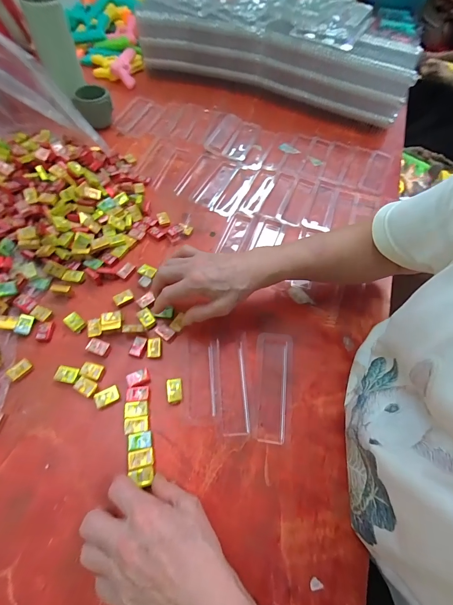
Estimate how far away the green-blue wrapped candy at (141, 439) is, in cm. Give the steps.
Endpoints: (127, 443), (152, 438)
True size ~ 2.8 cm
Size in the image = sqrt((152 - 127)**2 + (443 - 438)**2) = 25 px
Focal length ~ 290 px
Depth = focal length * true size / size in the image = 290 * 2.8 / 25 = 32.5 cm
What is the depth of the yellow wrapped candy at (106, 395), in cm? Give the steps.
Endpoints: (94, 403), (119, 391)
True size ~ 3.2 cm
Size in the image = sqrt((119 - 94)**2 + (403 - 391)**2) = 28 px
Depth = focal length * true size / size in the image = 290 * 3.2 / 28 = 33.1 cm
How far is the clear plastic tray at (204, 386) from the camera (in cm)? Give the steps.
Endpoints: (201, 341), (205, 422)
True size ~ 10.1 cm
Size in the image = sqrt((205 - 201)**2 + (422 - 341)**2) = 81 px
Depth = focal length * true size / size in the image = 290 * 10.1 / 81 = 36.2 cm
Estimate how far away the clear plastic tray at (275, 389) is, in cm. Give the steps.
Endpoints: (274, 334), (272, 444)
True size ~ 13.6 cm
Size in the image = sqrt((274 - 272)**2 + (444 - 334)**2) = 110 px
Depth = focal length * true size / size in the image = 290 * 13.6 / 110 = 35.9 cm
